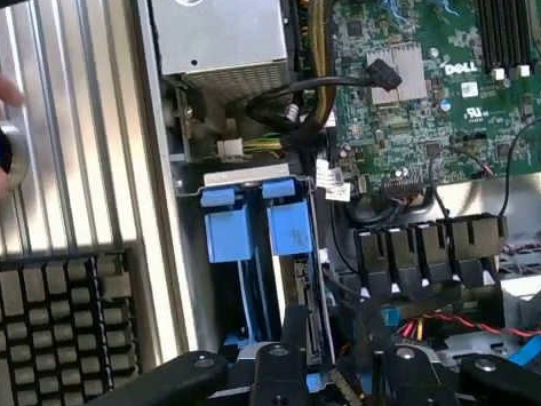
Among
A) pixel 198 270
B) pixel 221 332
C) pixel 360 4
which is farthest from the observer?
pixel 360 4

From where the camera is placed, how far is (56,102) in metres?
0.403

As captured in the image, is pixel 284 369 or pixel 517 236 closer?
pixel 284 369

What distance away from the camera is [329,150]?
1.050 ft

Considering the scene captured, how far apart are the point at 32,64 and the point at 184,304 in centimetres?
29.2

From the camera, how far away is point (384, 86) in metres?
0.306

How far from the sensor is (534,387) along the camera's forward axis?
9.2 centimetres

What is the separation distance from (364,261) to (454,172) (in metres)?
0.131

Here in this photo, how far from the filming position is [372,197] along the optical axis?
0.373 metres

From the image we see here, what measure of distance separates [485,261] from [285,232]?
0.495 ft

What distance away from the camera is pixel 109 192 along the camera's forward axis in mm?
408

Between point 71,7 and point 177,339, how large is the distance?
0.303 metres

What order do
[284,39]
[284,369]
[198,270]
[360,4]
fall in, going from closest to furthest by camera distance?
1. [284,369]
2. [284,39]
3. [198,270]
4. [360,4]

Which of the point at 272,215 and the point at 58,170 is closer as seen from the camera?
the point at 272,215

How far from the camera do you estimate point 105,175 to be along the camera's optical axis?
409mm

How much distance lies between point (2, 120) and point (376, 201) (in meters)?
0.329

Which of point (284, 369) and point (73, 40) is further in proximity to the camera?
point (73, 40)

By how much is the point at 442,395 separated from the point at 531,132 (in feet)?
1.133

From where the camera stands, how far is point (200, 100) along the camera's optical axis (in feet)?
0.867

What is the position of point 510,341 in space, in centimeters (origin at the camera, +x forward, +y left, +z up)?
(29.0, -16.0, -9.2)

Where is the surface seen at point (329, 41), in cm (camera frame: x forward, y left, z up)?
(28.5, -3.8, 10.3)

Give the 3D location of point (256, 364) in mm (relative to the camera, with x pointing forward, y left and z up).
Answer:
(104, 3, -37)

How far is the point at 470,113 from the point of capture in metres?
0.363
